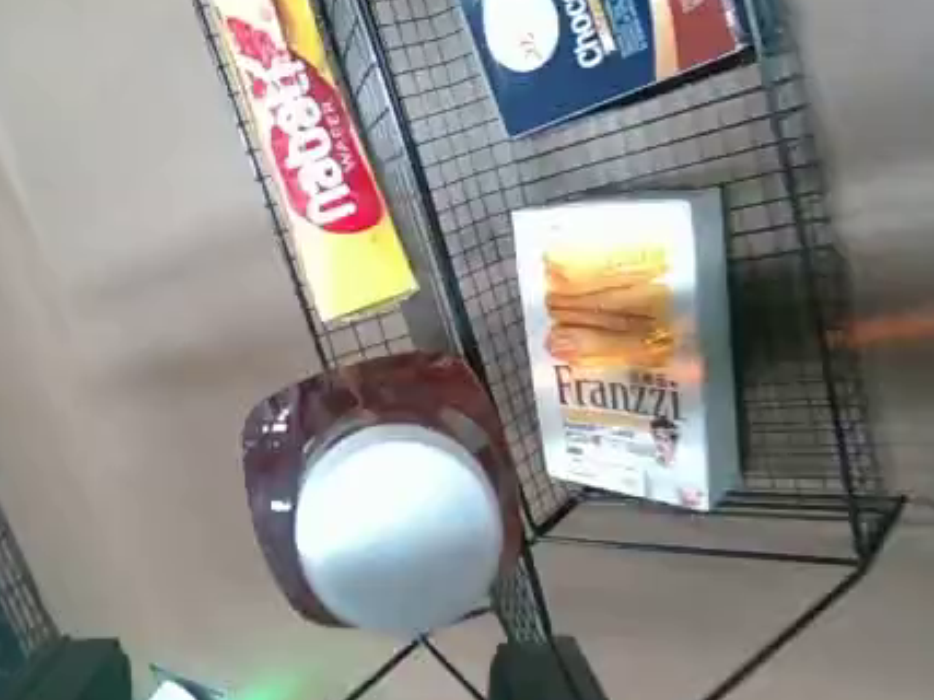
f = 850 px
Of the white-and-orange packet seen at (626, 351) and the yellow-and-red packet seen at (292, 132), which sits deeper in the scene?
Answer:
the white-and-orange packet
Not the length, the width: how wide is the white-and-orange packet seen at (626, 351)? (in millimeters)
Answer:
about 103 millimeters
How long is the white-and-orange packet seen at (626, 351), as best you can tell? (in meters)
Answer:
about 0.161 meters
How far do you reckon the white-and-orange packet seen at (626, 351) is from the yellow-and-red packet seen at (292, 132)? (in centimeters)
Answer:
about 22.0 centimeters
